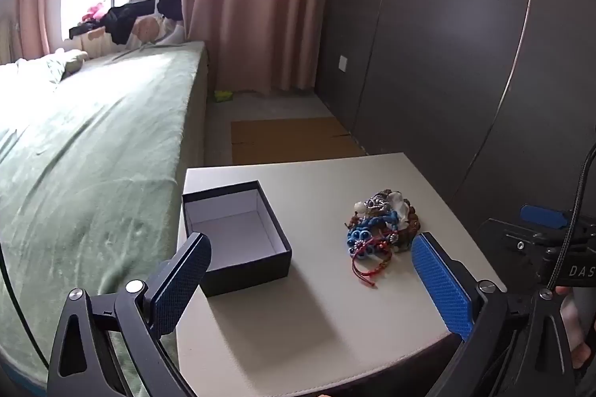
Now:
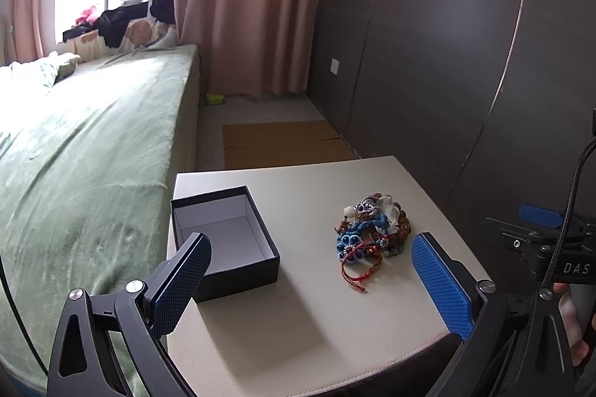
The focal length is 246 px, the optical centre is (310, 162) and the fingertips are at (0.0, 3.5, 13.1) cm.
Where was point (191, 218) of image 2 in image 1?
[202, 212]
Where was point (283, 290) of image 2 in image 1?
[293, 285]
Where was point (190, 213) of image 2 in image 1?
[200, 208]
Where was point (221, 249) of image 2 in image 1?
[231, 244]
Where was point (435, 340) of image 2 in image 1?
[438, 339]
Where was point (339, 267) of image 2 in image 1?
[349, 262]
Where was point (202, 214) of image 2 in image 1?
[212, 208]
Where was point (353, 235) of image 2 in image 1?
[364, 231]
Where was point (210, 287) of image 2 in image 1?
[220, 282]
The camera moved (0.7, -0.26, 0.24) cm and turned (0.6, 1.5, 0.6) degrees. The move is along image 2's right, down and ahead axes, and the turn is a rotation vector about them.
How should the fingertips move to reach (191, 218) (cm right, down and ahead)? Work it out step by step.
Match in image 1: (202, 212)
Lens distortion: too large to triangulate
Depth ~ 29.0 cm
Right of the camera ~ -15.6 cm
Down from the camera ~ 7.3 cm
From the fingertips = (right, down, depth) - fingertips = (-15.6, 7.3, 29.0) - (0.0, 3.5, 13.1) = (-15.6, 3.8, 15.9) cm
If I closed now, would that point be between the fingertips? no
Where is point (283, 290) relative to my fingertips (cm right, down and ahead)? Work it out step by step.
Match in image 1: (293, 285)
Lens distortion: too large to triangulate
Depth ~ 25.5 cm
Right of the camera ~ -3.1 cm
Down from the camera ~ 14.8 cm
From the fingertips = (right, down, depth) - fingertips = (-3.1, 14.8, 25.5) - (0.0, 3.5, 13.1) = (-3.1, 11.3, 12.4) cm
If I closed now, would that point be between the fingertips? no
